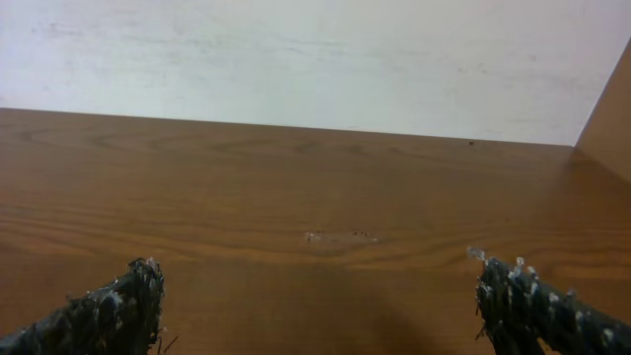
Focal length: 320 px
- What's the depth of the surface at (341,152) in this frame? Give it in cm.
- Close to 53.9 centimetres.
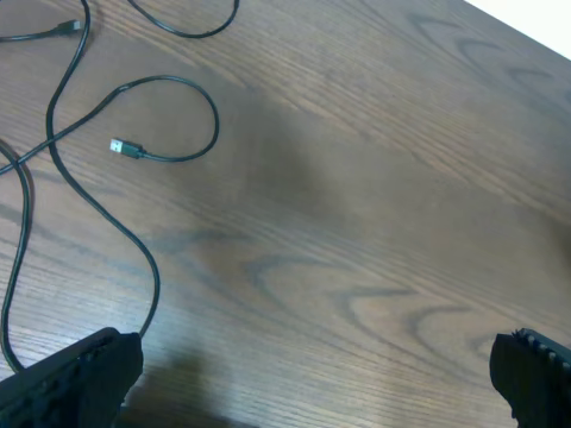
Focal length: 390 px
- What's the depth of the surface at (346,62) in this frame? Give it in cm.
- Close to 54.5 centimetres.
